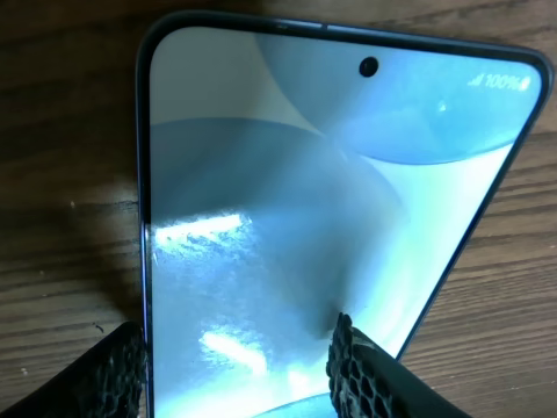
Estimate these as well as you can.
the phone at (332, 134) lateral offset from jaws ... 0.017 m right
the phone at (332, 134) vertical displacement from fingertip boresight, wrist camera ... 0.054 m up
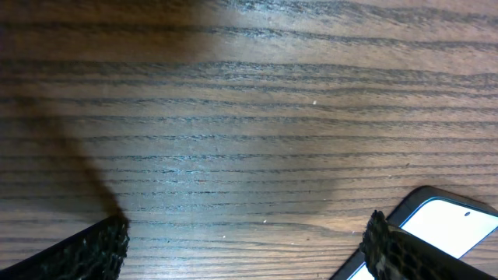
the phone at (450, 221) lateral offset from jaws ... 0.109 m right
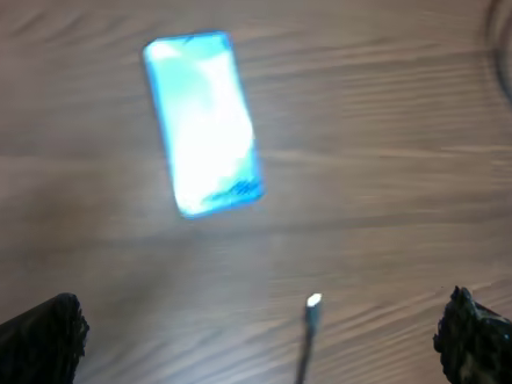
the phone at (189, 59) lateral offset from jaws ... 0.071 m left
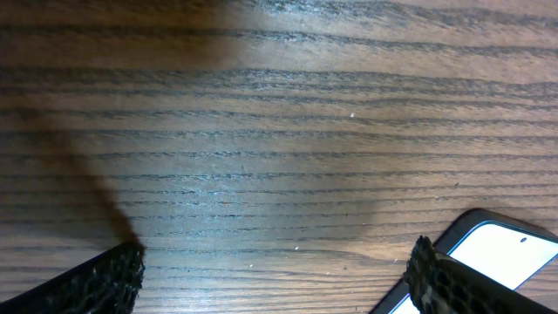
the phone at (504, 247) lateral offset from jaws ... 0.109 m right
